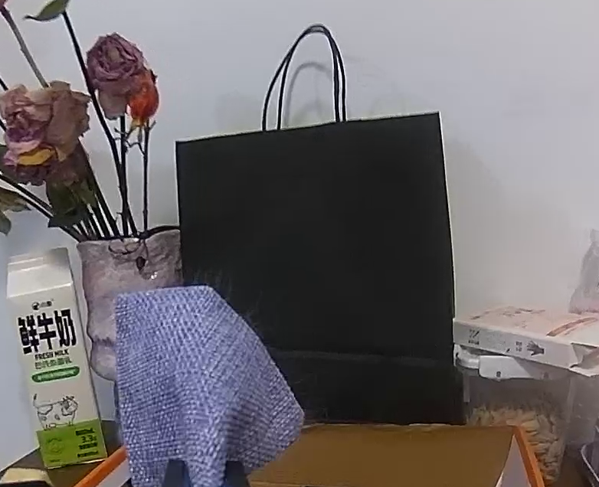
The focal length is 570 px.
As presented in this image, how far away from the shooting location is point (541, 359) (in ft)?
1.388

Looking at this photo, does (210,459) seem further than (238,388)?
No

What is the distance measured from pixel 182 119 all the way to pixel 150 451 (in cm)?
53.3

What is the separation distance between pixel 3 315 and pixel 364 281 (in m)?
0.569

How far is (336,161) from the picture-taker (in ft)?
1.589

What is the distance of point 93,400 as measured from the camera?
559mm

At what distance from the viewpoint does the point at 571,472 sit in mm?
476

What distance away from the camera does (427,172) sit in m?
0.450

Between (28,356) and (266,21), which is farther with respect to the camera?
(266,21)

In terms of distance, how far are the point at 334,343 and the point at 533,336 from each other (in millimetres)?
175

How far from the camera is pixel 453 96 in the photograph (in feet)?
1.812

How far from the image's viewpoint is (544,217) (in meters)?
0.539

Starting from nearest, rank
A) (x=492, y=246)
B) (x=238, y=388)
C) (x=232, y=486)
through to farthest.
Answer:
(x=232, y=486) → (x=238, y=388) → (x=492, y=246)

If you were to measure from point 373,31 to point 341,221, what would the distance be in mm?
224

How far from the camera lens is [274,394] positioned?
0.507 feet

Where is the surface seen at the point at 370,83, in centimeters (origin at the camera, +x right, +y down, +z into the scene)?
(7.7, -16.7, 57.6)

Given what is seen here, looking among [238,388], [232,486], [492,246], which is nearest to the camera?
[232,486]

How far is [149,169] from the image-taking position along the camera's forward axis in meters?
0.657

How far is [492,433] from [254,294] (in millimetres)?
245

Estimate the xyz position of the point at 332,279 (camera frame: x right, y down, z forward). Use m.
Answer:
(0.029, 0.031, 0.493)

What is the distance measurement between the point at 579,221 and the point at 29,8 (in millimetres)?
724

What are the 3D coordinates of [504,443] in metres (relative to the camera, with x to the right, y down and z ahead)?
(0.179, 0.161, 0.441)

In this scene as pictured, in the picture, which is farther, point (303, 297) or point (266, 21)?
point (266, 21)
